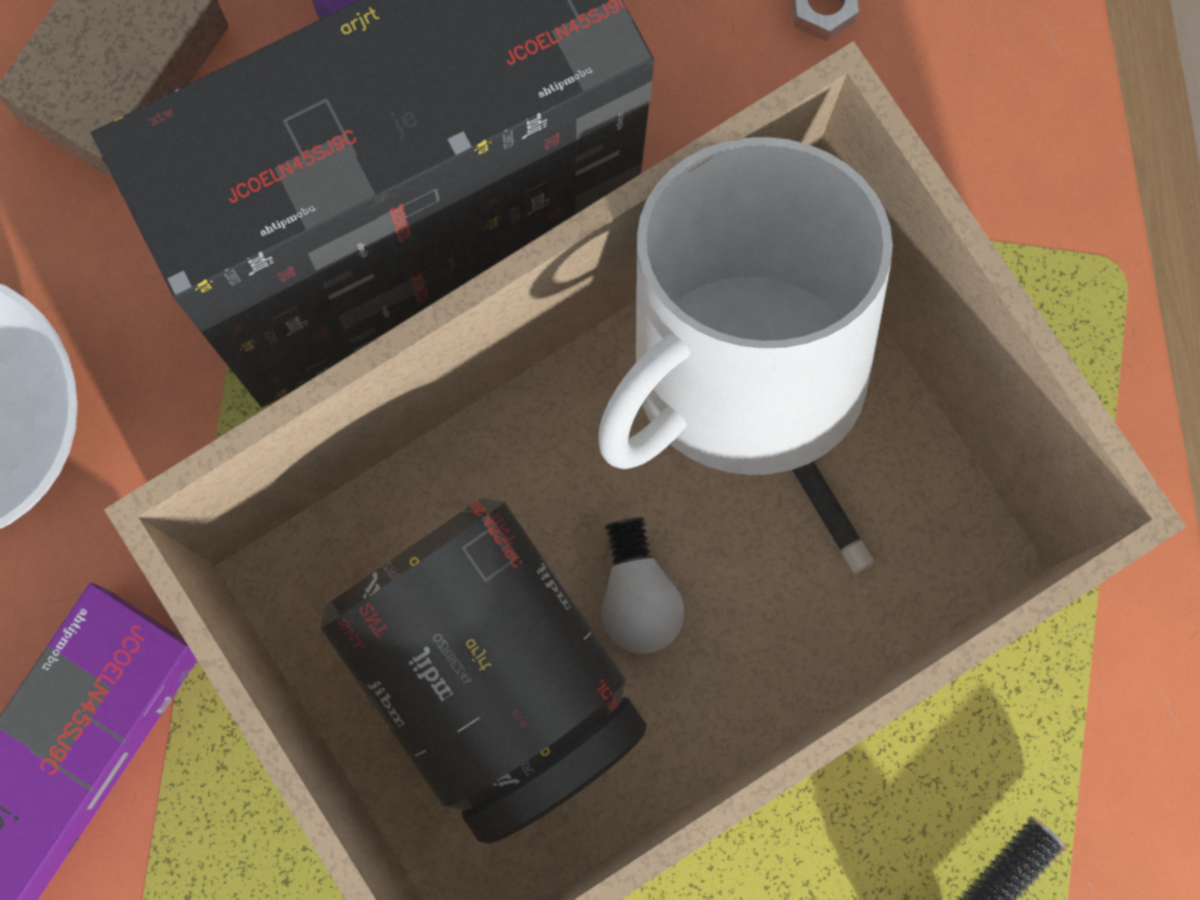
The box at [376, 167] and the mug at [760, 278] differ in depth, and the closer of them is the box.
Between the mug at [760, 278] and the spot at [341, 503], the distance is 20.1 centimeters.
distance from the bulb at [638, 593] to the box at [376, 167] is roughly 23.2 centimeters
